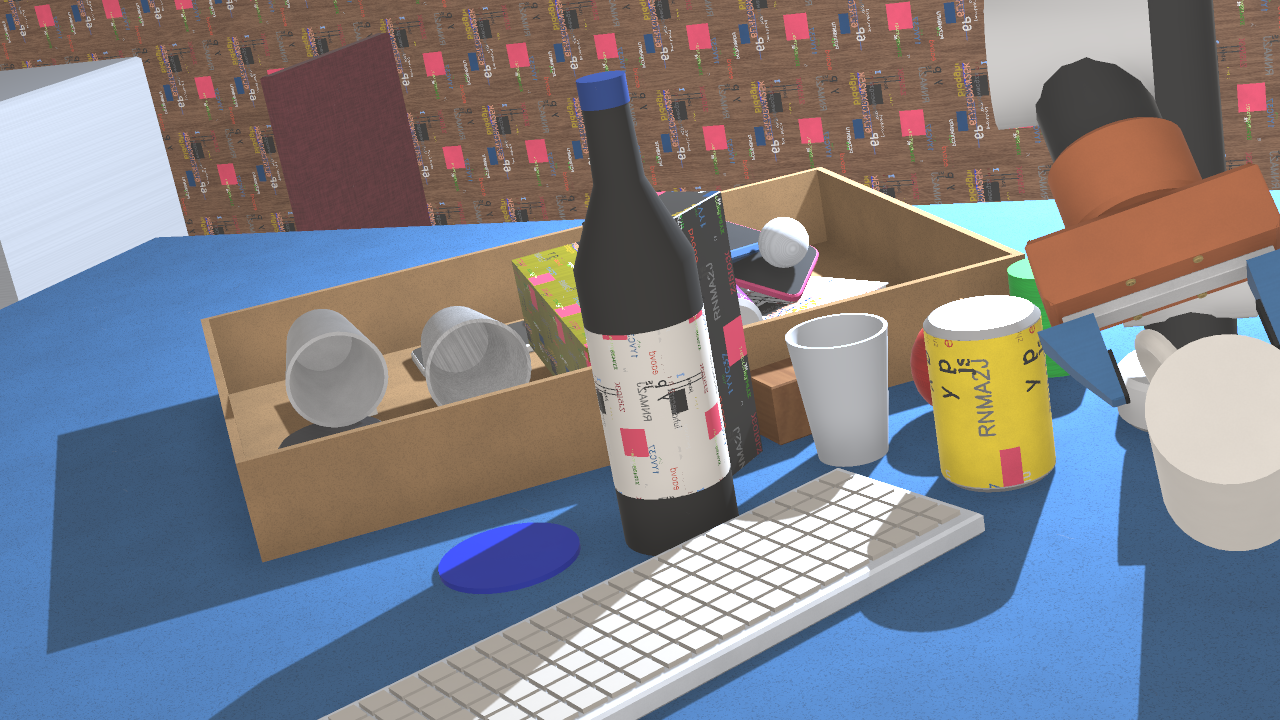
Where along the depth axis is the can at (990, 393), counting from the camera? Measure in cm. Just the number.
109

Depth to the cup at (844, 385), please. Measure in cm. Just the number.
117

Camera distance of the spot at pixel (611, 73)? Measure in cm. Just the number.
105

So how far away from us is the bottle at (647, 340) in this picture? Measure in cm. Just the number.
106

Depth reading at the spot at pixel (823, 684)? Measure in cm. Just the number.
93

Camera-to-spot at pixel (209, 567) range? Measure in cm. Just the number.
122

